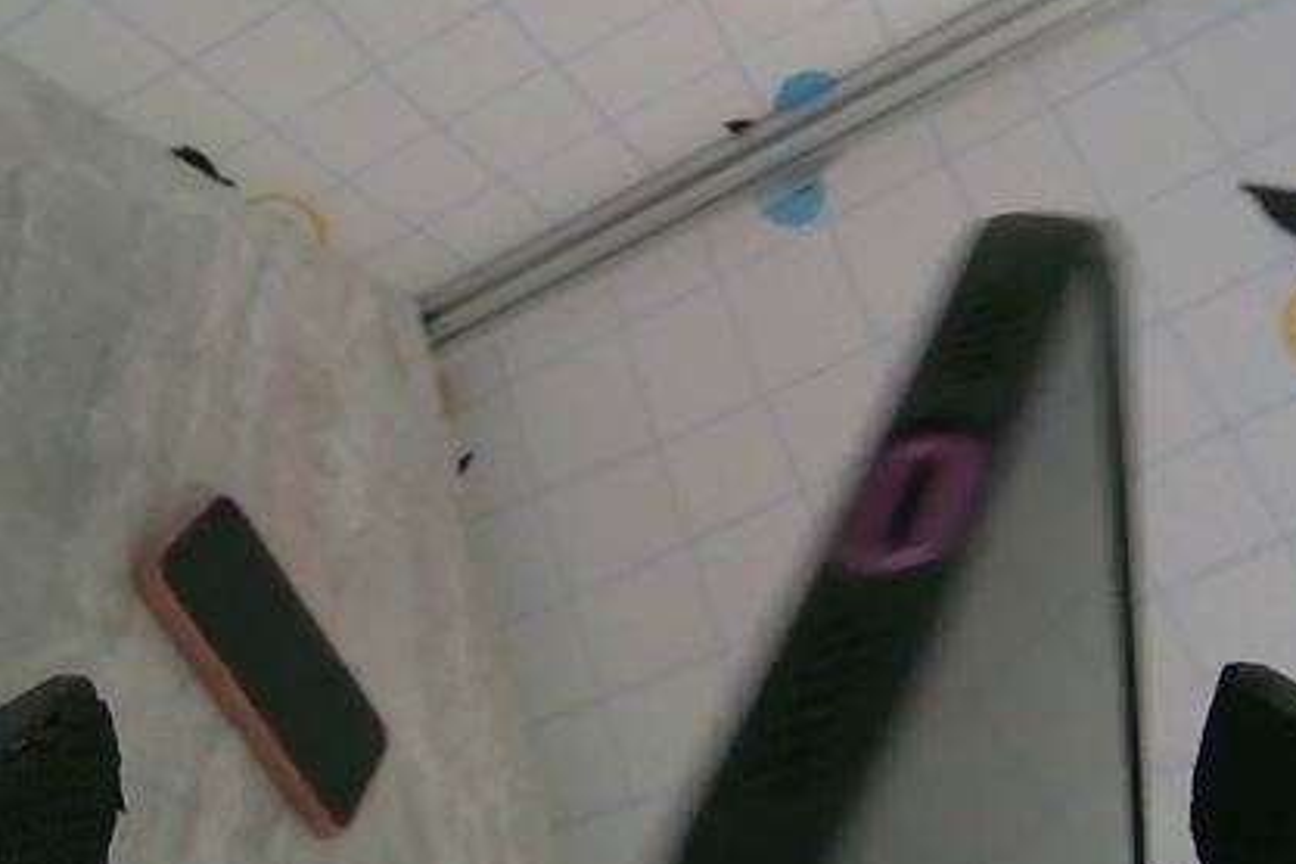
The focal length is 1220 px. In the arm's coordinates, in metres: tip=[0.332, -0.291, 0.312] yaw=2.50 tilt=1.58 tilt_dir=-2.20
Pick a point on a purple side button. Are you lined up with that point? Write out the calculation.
Purple side button: at (915, 501)
Where the gripper would land if lowered vertically: (656, 739)
Gap right in the image ≈ -0.015 m (as if seen from straight overhead; perspective puts the point's pixel right of the landing spot)
Gap up in the image ≈ -0.006 m (as if seen from straight overhead; perspective puts the point's pixel above the landing spot)
Image right, in the arm's axes = (cos(yaw), sin(yaw)) = (cos(2.50), sin(2.50)) = (-0.801, 0.598)
Image up, in the arm's axes = (-sin(yaw), cos(yaw)) = (-0.598, -0.801)
Move = gap right × image right + gap up × image up = -0.015 × (-0.801, 0.598) + (-0.006) × (-0.598, -0.801) = (0.016, -0.004) m
Goal = tip + move = (0.332, -0.291) + (0.016, -0.004) = (0.348, -0.295) m
Length of the move = √(0.016² + (-0.004)²) = 0.016 m
Lined up (within 0.02 m)? 0.016 < 0.02, so yes
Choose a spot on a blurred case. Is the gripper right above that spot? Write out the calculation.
Blurred case: at (955, 719)
Where the gripper would land if lowered vertically: (656, 739)
Gap right in the image ≈ -0.004 m
Gap up in the image ≈ -0.013 m
Image right, in the arm's axes = (cos(yaw), sin(yaw)) = (cos(2.50), sin(2.50)) = (-0.801, 0.598)
Image up, in the arm's axes = (-sin(yaw), cos(yaw)) = (-0.598, -0.801)
Move = gap right × image right + gap up × image up = -0.004 × (-0.801, 0.598) + (-0.013) × (-0.598, -0.801) = (0.011, 0.008) m
Goal = tip + move = (0.332, -0.291) + (0.011, 0.008) = (0.343, -0.283) m
Length of the move = √(0.011² + 0.008²) = 0.014 m
Lined up (within 0.02 m)? 0.014 < 0.02, so yes
